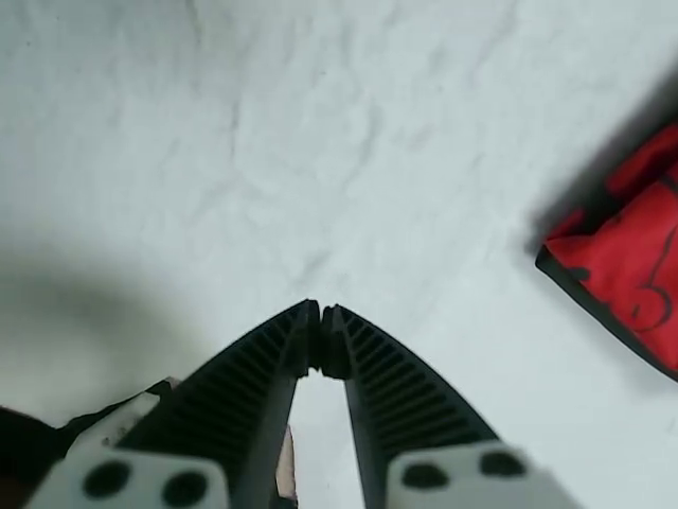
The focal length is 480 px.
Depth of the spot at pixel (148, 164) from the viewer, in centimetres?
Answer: Its depth is about 22.1 cm.
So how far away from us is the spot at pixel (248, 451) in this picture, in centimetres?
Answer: Depth: 8.3 cm.
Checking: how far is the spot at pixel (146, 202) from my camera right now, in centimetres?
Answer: Somewhere near 22.6 cm.
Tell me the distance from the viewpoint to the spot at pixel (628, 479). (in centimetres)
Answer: 29.6 cm or so.
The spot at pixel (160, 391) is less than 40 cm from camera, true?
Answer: yep
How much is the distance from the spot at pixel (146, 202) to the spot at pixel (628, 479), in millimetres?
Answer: That's roughly 323 mm.
